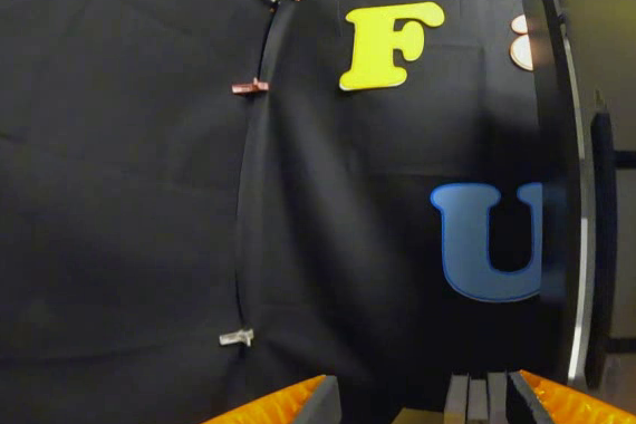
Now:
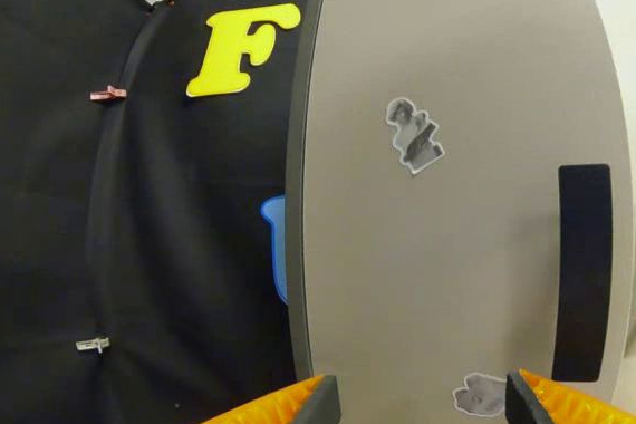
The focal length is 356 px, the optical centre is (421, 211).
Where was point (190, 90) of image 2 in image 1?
[343, 84]
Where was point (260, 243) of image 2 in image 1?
[431, 233]
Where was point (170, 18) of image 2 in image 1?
[299, 14]
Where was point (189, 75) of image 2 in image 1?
[339, 69]
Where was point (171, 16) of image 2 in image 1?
[300, 11]
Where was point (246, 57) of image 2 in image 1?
[398, 52]
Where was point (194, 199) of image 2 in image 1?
[359, 190]
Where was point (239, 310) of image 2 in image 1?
[404, 298]
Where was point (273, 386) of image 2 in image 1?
[429, 372]
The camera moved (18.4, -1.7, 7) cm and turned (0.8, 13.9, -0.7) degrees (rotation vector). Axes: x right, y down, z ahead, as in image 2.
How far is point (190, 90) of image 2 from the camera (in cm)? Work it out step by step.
Same point in image 1: (343, 84)
Lens distortion: too large to triangulate
Estimated depth ≈ 71.7 cm
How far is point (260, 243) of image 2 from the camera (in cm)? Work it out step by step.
Same point in image 1: (431, 233)
Lens distortion: too large to triangulate
Estimated depth ≈ 75.1 cm
